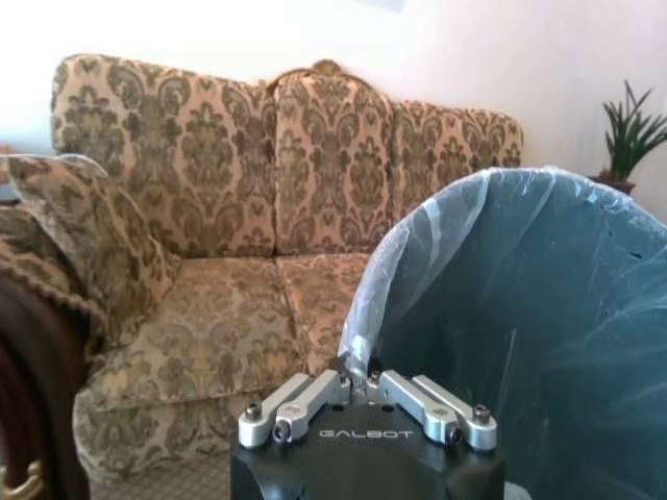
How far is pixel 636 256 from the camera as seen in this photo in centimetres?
23.9

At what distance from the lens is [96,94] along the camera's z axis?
1111 millimetres

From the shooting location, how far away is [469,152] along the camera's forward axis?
161.6 centimetres

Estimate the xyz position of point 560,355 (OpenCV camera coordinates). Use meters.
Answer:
(0.189, 0.066, 0.285)

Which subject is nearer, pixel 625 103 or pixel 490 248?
pixel 490 248

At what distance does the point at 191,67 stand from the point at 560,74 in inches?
83.15

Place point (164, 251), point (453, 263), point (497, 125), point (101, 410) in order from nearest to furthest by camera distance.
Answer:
point (453, 263) → point (101, 410) → point (164, 251) → point (497, 125)

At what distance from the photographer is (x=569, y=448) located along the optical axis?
0.935ft

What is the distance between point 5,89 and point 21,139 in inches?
5.31

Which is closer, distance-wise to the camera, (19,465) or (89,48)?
(19,465)

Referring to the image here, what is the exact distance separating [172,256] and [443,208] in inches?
44.76

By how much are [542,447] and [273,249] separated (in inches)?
46.31

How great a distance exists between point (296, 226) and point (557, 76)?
1.823 metres

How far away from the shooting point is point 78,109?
1.097m

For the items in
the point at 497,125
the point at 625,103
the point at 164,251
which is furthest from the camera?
the point at 625,103

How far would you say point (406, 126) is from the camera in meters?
1.532

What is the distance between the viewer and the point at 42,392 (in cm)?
72.0

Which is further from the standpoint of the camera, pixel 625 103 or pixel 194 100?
pixel 625 103

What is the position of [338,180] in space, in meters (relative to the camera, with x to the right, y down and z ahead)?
(0.000, -0.226, 1.430)

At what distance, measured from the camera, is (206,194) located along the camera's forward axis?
4.129ft

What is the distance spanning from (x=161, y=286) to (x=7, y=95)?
90.7 cm

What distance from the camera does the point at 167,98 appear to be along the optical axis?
46.84 inches

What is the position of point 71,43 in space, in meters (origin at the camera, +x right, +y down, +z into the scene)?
(-1.019, -0.598, 1.286)
